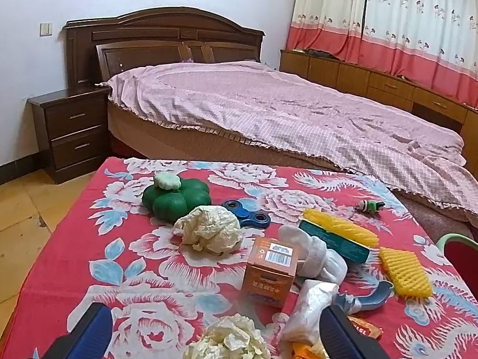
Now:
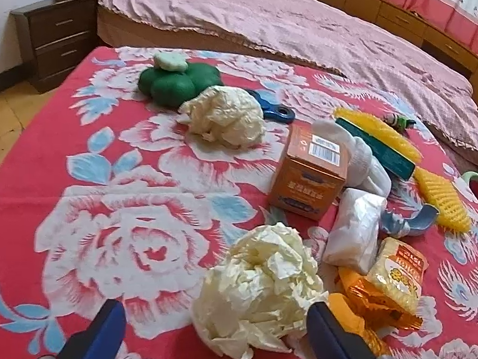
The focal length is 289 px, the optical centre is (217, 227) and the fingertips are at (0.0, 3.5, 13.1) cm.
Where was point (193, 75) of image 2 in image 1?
[186, 192]
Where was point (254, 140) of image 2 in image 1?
[232, 247]
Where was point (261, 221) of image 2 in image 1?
[233, 312]
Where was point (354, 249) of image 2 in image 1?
[300, 329]
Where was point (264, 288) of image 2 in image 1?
[223, 357]
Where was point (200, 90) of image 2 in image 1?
[190, 207]
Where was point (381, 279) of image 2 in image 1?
[319, 348]
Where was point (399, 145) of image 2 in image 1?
[355, 235]
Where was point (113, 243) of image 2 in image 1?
[125, 328]
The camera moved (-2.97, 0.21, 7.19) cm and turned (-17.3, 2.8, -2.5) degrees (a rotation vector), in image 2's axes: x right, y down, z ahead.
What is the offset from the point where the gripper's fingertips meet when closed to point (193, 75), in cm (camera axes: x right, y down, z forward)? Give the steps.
In image 1: (186, 192)
Lens distortion: too large to triangulate
Depth ≈ 27.8 cm
Right of the camera ≈ -2.5 cm
Down from the camera ≈ -16.3 cm
From the fingertips = (right, down, depth) − fingertips = (-2.5, -16.3, 27.8) − (0.0, 3.5, 13.1) = (-2.5, -19.8, 14.7) cm
Between the fingers? no
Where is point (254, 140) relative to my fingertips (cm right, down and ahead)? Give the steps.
In image 1: (232, 247)
Lens distortion: small
Corrected for the turn = (232, 247) rotated by (17.3, -2.8, 2.5) degrees = (219, 159)
Shift in x = 219 − 254 = -35 px
Pixels from centre = 219 − 217 = 2 px
Depth = (focal length × move right − pixels from centre × move ahead) ÷ shift = (289 × (-2.97) − 2 × 7.19) ÷ (-35) = (-858.33 − 14.38) ÷ (-35) = -872.71 ÷ (-35) = 24.9 cm
Right of the camera ≈ 3.3 cm
Down from the camera ≈ -7.9 cm
From the fingertips = (right, down, depth) − fingertips = (3.3, -7.9, 24.9) − (0.0, 3.5, 13.1) = (3.3, -11.4, 11.8) cm
Between the fingers? no
